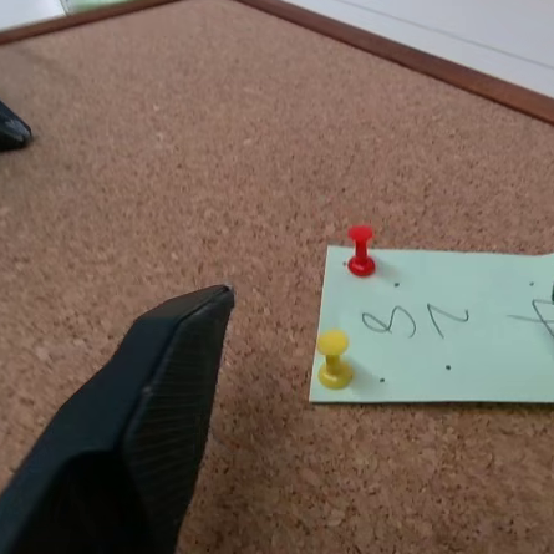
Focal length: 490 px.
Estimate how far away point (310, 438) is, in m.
0.10
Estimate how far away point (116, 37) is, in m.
0.27
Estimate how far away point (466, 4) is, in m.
0.35
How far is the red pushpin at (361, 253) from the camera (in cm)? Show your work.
Physical size ~ 1.4 cm
Edge pixels: (361, 225), (361, 277)
Apparent size = 277 - 225 = 52 px
Distance = focal length * physical size / apparent size = 490 * 1.4 / 52 = 13.2 cm
